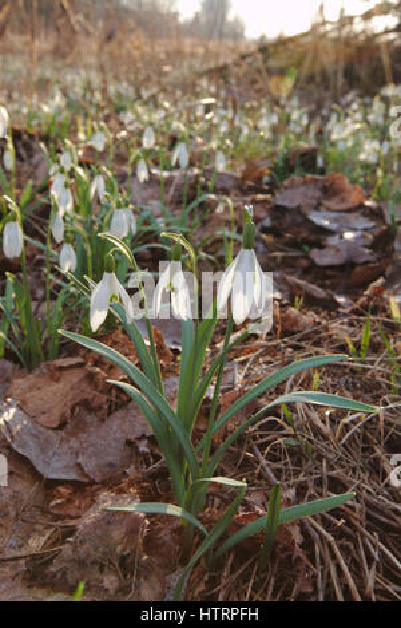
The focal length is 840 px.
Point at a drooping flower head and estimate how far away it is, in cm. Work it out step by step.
Location: (243, 279)
Edges: (238, 324), (247, 208)
Span in the image = √((247 - 238)² + (324 - 208)²) = 116 px
Real span ≈ 3.5 cm
Depth = focal length × real span / span in the image = 840 × 3.5 / 116 = 25.3 cm
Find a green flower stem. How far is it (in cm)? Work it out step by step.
Location: (215, 395)
Edges: (202, 476), (231, 315)
Span in the image = √((231 - 202)² + (476 - 315)²) = 164 px
Real span ≈ 5.3 cm
Depth = focal length × real span / span in the image = 840 × 5.3 / 164 = 27.1 cm
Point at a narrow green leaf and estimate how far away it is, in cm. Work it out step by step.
Location: (272, 383)
Edges: (197, 447), (341, 354)
Span in the image = √((341 - 197)² + (447 - 354)²) = 171 px
Real span ≈ 5.6 cm
Depth = focal length × real span / span in the image = 840 × 5.6 / 171 = 27.5 cm
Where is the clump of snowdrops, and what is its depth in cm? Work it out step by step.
Location: (194, 391)
Edges: (165, 233), (261, 565)
Span in the image = √((261 - 165)² + (565 - 233)²) = 346 px
Real span ≈ 11.3 cm
Depth = focal length × real span / span in the image = 840 × 11.3 / 346 = 27.4 cm
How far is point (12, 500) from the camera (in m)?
0.30
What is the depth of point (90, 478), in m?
0.31
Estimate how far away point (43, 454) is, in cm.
32.2
